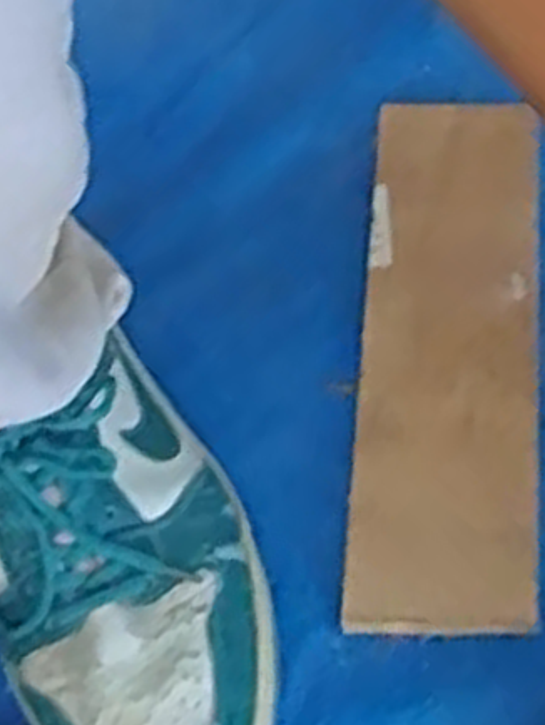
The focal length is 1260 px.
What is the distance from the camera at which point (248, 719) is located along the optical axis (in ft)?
1.600

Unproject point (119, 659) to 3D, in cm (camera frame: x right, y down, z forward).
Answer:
(-5.6, 10.8, 47.4)

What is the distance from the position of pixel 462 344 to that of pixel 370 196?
96 millimetres

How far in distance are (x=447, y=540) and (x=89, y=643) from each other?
0.483 feet

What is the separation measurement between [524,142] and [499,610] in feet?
0.757

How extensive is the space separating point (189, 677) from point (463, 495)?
13.4 centimetres

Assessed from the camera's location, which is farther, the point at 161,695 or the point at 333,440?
the point at 333,440

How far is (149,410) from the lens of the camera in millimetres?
537

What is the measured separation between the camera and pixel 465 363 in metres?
0.544

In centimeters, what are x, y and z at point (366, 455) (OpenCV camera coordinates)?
(4.1, 4.0, 54.4)

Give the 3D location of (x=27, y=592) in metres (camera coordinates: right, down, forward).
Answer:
(-0.092, 0.086, 0.485)

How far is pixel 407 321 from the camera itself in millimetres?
562

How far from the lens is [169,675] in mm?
474

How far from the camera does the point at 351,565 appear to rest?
0.519 m

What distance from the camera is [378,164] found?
23.80 inches

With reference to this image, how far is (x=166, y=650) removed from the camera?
480 millimetres

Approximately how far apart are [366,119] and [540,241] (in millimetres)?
111

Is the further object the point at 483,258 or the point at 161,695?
the point at 483,258

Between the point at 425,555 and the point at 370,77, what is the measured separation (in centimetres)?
25.5

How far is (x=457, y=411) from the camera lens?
21.22 inches
